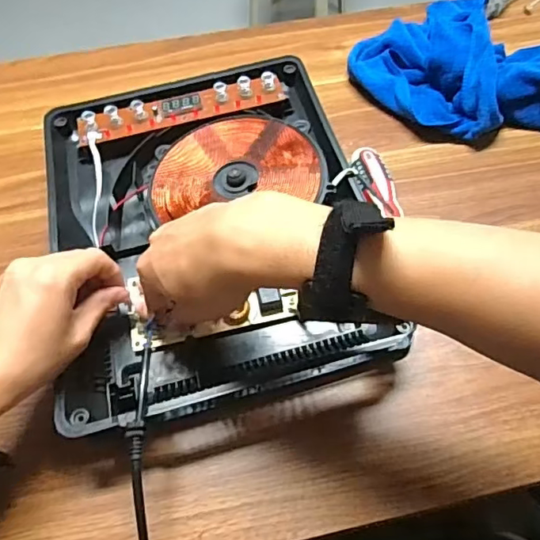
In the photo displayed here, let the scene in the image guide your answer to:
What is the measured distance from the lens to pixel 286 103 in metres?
0.55

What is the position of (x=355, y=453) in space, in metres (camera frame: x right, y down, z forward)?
(0.067, 0.140, 0.408)

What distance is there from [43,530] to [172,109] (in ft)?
1.24

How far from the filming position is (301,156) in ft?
1.54

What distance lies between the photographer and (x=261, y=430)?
0.42m

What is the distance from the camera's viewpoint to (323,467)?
1.324ft

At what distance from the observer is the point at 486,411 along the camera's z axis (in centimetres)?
41.5

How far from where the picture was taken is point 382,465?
400 mm

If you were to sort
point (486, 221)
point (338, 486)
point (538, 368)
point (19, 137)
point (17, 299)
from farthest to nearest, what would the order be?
point (19, 137), point (486, 221), point (338, 486), point (17, 299), point (538, 368)

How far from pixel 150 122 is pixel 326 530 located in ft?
1.30

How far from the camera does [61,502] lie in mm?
399

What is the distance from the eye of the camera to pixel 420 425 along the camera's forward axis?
41.3 cm

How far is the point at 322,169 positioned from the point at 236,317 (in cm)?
15.0

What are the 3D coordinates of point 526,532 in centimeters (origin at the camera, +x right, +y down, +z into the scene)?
(23.6, 24.1, 48.6)

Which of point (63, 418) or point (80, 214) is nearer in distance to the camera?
point (63, 418)

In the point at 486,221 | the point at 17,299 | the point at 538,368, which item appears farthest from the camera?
the point at 486,221

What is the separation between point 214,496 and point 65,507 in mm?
108

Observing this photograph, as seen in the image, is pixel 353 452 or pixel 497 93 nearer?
pixel 353 452

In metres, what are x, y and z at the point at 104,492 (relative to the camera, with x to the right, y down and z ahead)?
(-0.121, 0.163, 0.400)

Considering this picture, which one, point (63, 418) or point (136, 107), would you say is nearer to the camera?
point (63, 418)

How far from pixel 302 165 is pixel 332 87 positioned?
0.686 feet

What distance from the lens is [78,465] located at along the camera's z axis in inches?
16.08

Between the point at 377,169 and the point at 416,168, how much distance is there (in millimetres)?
60
